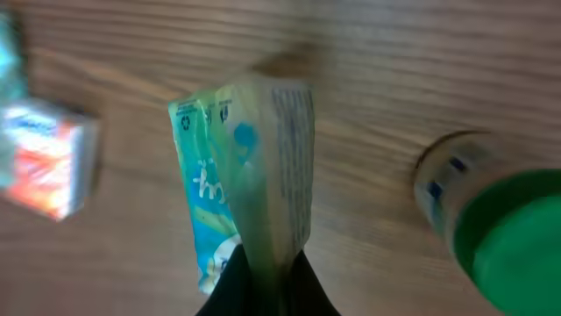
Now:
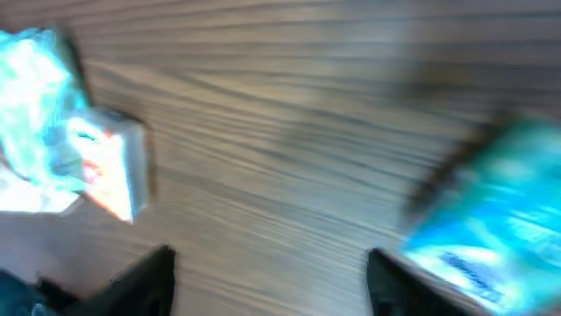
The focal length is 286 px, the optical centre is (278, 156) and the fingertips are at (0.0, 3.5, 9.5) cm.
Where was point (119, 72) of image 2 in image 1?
[76, 65]
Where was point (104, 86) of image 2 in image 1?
[55, 77]
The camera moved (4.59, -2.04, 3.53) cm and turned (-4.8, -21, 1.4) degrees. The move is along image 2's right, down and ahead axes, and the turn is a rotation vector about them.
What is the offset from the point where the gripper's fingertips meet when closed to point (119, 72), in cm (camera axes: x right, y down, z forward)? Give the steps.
In image 1: (76, 65)
Lens distortion: small
With the camera's turn undone = (76, 65) rotated by (4.8, 21, -1.4) degrees = (200, 58)
Shift in x = 200 - 119 = 81 px
Pixels from centre = 200 - 278 = -78 px
Depth = (focal length * move right - pixels from centre * move ahead) / shift = (286 * 4.59 - (-78) * 3.53) / 81 = (1312.74 - (-275.34)) / 81 = 1588.08 / 81 = 19.6 cm
Right of the camera = (x - centre x) * depth / focal length = (119 - 278) * 19.6 / 286 = -10.9 cm
Down from the camera = (y - centre y) * depth / focal length = (72 - 156) * 19.6 / 286 = -5.8 cm
Offset = (right, down, depth) - fingertips = (-10.9, -5.8, 19.6) - (0.0, 3.5, 9.5) = (-10.9, -9.3, 10.1) cm
Between the fingers? no
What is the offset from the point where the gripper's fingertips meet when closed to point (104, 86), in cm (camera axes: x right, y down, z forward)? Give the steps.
In image 1: (55, 77)
Lens distortion: small
With the camera's turn undone = (55, 77) rotated by (4.8, 21, -1.4) degrees = (186, 71)
Shift in x = 186 - 104 = 82 px
Pixels from centre = 186 - 278 = -92 px
Depth = (focal length * move right - pixels from centre * move ahead) / shift = (286 * 4.59 - (-92) * 3.53) / 82 = (1312.74 - (-324.76)) / 82 = 1637.5 / 82 = 20.0 cm
Right of the camera ≈ -12.3 cm
Down from the camera ≈ -5.0 cm
Offset = (right, down, depth) - fingertips = (-12.3, -5.0, 20.0) - (0.0, 3.5, 9.5) = (-12.3, -8.5, 10.5) cm
Between the fingers? no
